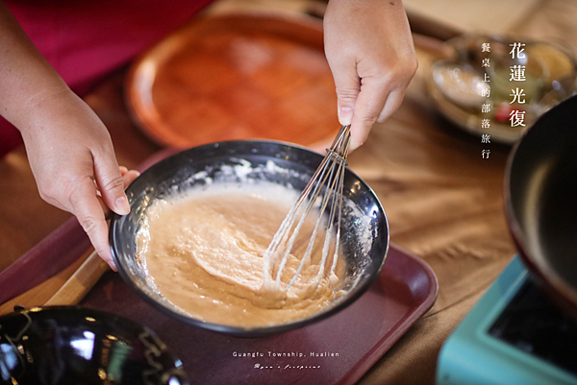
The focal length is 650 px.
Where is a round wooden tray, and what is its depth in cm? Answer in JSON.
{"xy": [236, 83], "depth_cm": 84.0}
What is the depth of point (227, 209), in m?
0.59
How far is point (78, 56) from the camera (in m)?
0.81
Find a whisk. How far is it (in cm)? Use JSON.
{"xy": [301, 209], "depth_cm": 59.1}
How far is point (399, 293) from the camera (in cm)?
58.0
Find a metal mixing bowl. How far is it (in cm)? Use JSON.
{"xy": [263, 169], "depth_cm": 61.2}
